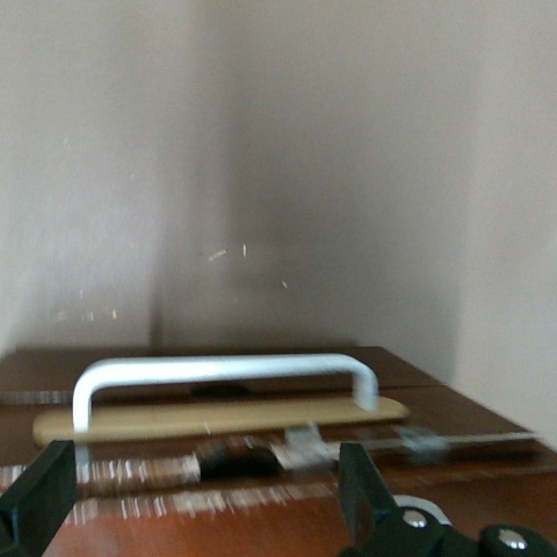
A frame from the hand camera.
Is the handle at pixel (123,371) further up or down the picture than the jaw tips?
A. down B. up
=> B
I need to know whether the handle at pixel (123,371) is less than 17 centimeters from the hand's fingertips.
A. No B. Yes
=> B
